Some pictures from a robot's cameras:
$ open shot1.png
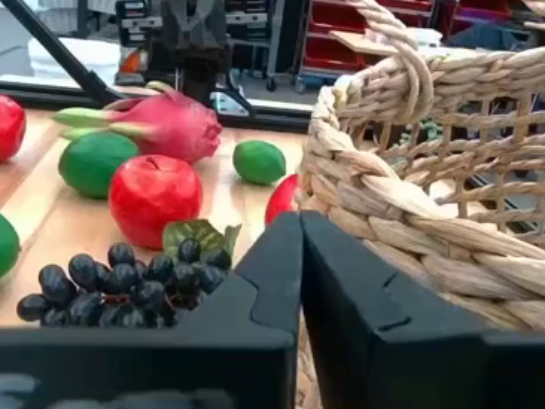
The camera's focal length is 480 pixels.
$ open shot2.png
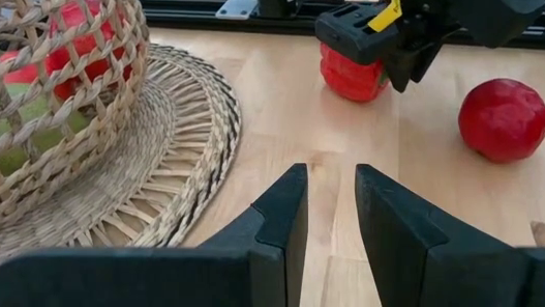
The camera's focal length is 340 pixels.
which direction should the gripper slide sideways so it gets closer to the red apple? right
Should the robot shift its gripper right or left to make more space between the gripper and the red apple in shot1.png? right
